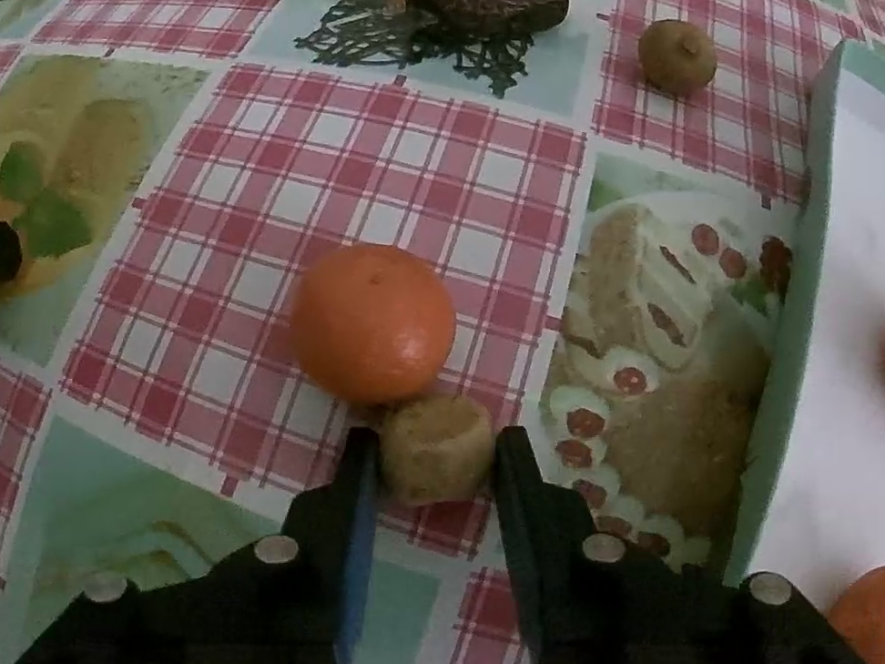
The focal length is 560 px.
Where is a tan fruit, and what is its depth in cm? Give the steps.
Location: (436, 446)
Edges: (431, 394), (444, 502)
Apparent span = √((444 - 431)² + (502 - 394)²) = 109 px
True span ≈ 2.3 cm
Distance from the camera = focal length · true span / apparent span = 560 · 2.3 / 109 = 11.8 cm
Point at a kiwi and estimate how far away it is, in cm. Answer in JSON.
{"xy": [677, 56], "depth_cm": 15.4}
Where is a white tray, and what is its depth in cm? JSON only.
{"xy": [880, 187], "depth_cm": 15.4}
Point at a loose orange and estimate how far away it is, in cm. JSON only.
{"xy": [372, 319], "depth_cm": 11.3}
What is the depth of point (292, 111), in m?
0.168
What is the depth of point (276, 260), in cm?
14.9
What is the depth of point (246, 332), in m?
0.141
